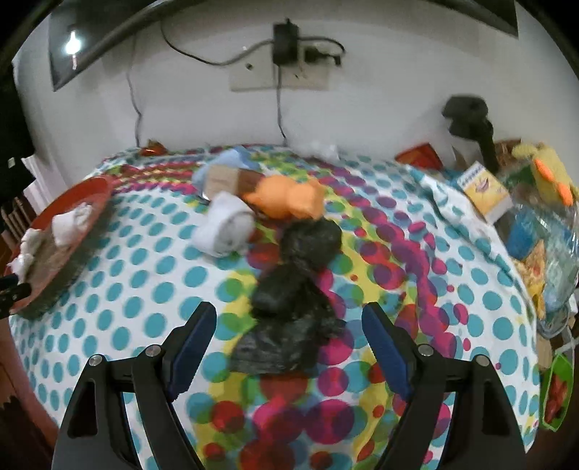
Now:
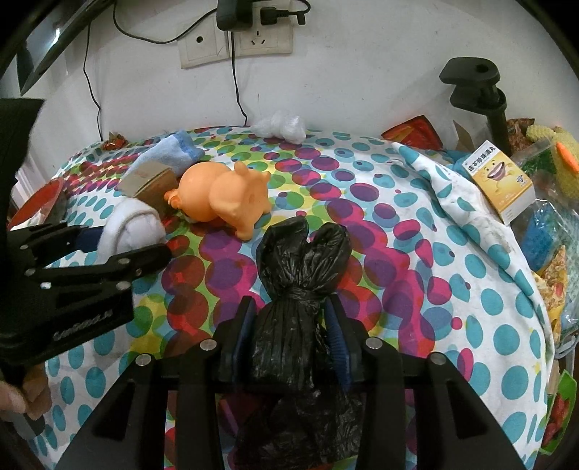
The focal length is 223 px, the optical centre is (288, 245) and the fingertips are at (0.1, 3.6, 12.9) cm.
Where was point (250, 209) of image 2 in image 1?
[316, 211]
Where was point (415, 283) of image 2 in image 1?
[424, 259]
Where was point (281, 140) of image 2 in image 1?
[319, 161]
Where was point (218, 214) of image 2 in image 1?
[293, 213]
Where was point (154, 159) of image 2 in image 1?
[227, 168]
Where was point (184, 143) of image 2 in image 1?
[244, 157]
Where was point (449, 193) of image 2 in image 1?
[446, 203]
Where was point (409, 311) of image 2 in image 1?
[421, 276]
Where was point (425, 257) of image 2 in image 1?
[430, 243]
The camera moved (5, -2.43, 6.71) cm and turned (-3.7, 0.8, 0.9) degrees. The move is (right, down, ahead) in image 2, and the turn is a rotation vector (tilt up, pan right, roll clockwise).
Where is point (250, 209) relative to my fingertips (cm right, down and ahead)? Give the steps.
Same point in image 1: (316, 211)
Lens distortion: small
Corrected for the turn = (316, 211) rotated by (3.7, -0.8, -0.9) degrees = (313, 196)
Parallax in x = 313 − 250 = 63 px
Pixels from centre = 313 − 288 = 25 px
Depth = (focal length × move right − pixels from centre × move ahead) ÷ parallax = (223 × 5 − 25 × 6.71) ÷ 63 = (1115 − 167.75) ÷ 63 = 947.25 ÷ 63 = 15.0 cm
Right of the camera = (x − centre x) × depth ÷ focal length = (250 − 288) × 15.0 ÷ 223 = -2.6 cm
Down from the camera = (y − centre y) × depth ÷ focal length = (209 − 245) × 15.0 ÷ 223 = -2.4 cm
From the fingertips = (right, down, depth) − fingertips = (-2.6, -2.4, 15.0) − (0.1, 3.6, 12.9) = (-2.7, -6.0, 2.1) cm
Between the fingers? no
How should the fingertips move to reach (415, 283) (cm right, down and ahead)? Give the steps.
Same point in image 1: (424, 259)
Lens distortion: large, but it mostly cancels out here
Corrected for the turn = (424, 259) rotated by (3.7, -0.8, -0.9) degrees = (420, 242)
Parallax in y = 242 − 283 = -41 px
Pixels from centre = 242 − 245 = -3 px
Depth = (focal length × move down − pixels from centre × move ahead) ÷ parallax = (223 × (-2.43) − (-3) × 6.71) ÷ (-41) = (-541.89 − (-20.13)) ÷ (-41) = -521.76 ÷ (-41) = 12.7 cm
Right of the camera ≈ 8.2 cm
Down from the camera ≈ 2.5 cm
From the fingertips = (right, down, depth) − fingertips = (8.2, 2.5, 12.7) − (0.1, 3.6, 12.9) = (8.1, -1.1, -0.2) cm
Between the fingers? no
